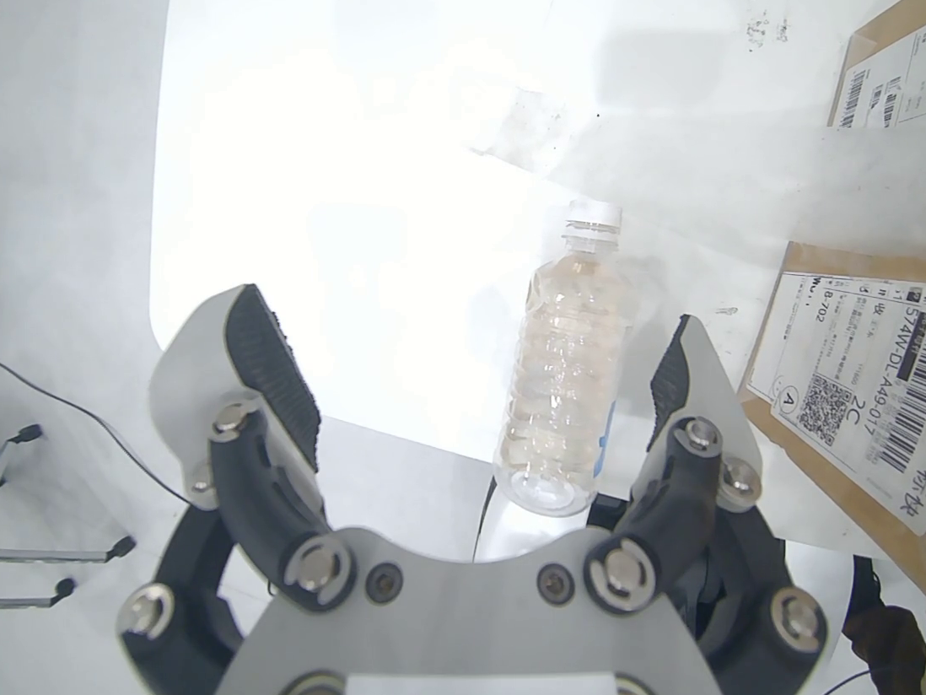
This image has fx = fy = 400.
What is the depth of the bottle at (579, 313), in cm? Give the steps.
Real size: about 18.0 cm
Edge pixels: (533, 513), (605, 203)
Size in the image = sqrt((605 - 533)^2 + (513 - 203)^2) = 318 px
Distance from the camera = focal length * real size / size in the image = 400 * 18.0 / 318 = 22.6 cm
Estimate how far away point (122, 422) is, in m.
1.14
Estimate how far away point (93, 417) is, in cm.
115.7
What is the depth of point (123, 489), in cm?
117.9
